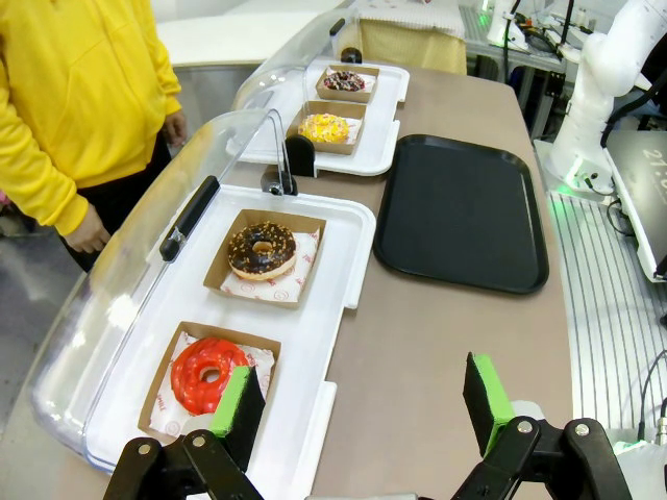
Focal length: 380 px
In camera coordinates, the red-glazed donut @ (x=210, y=354) has a depth of 40 centimeters.
The estimated depth of the shallow brown cardboard holder @ (x=198, y=330) from the camera is 43 centimeters.
To fit around the chocolate donut @ (x=263, y=250), the fingers should spread 9 centimeters.
Between the black tray @ (x=460, y=218) and the chocolate donut @ (x=263, y=250), the greater distance from the camera belongs to the black tray.
